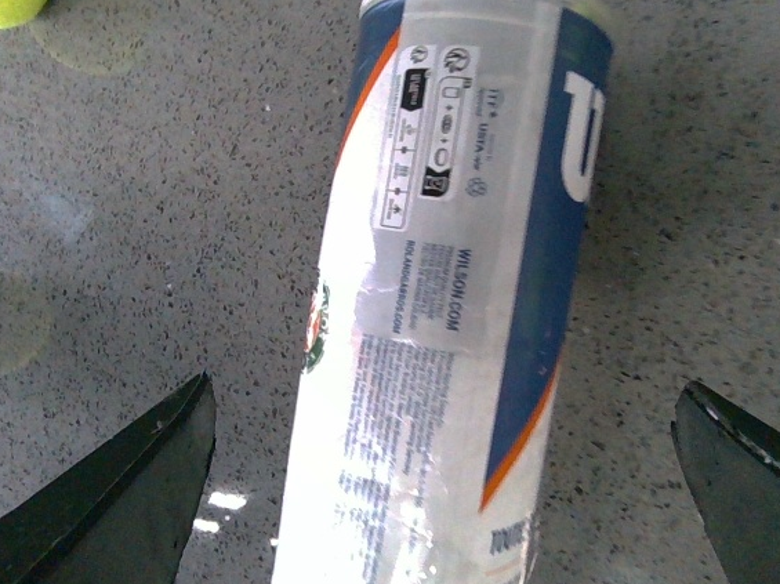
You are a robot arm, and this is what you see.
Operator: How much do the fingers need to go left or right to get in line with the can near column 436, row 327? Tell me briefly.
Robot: Probably 0.3 cm to the right.
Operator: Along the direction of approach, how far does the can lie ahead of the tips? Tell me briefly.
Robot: Estimated 3.1 cm.
